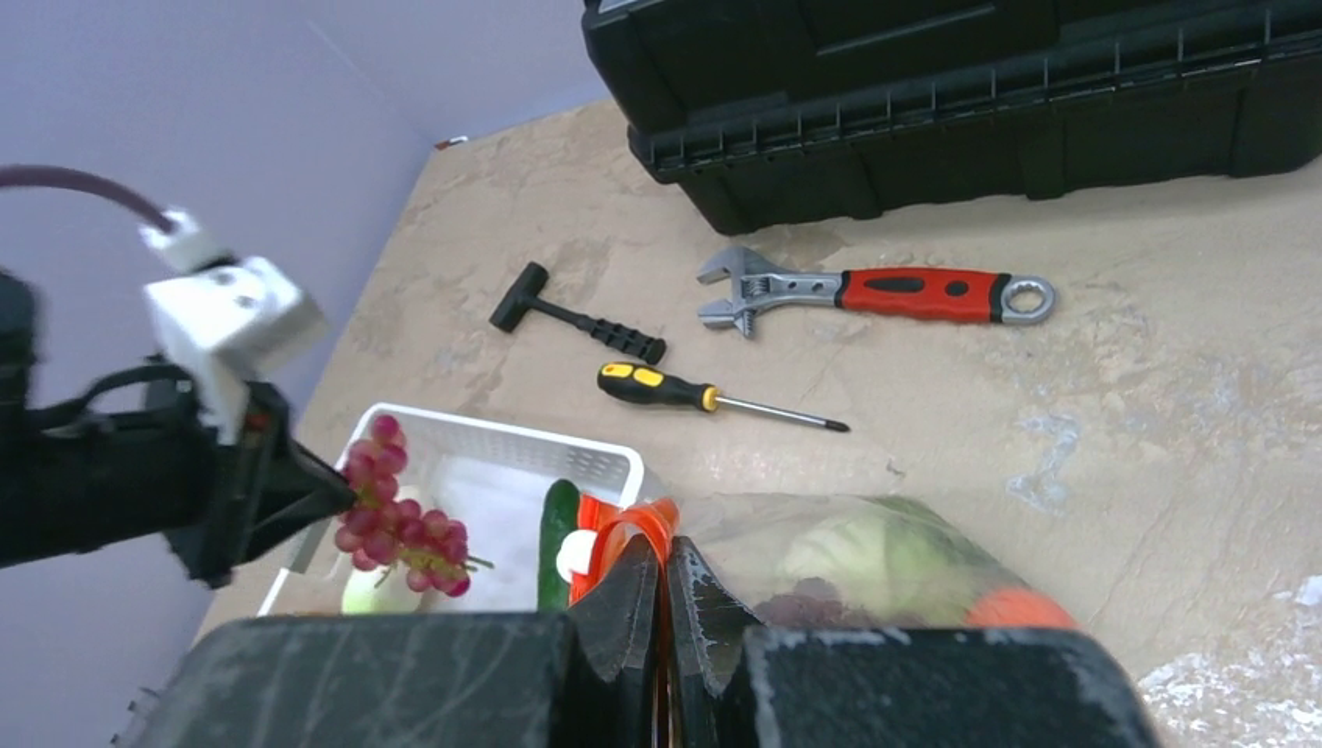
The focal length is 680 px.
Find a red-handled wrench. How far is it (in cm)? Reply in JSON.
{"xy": [906, 292], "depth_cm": 44.3}
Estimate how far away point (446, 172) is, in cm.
89.3
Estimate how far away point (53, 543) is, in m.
0.263
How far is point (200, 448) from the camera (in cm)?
29.9
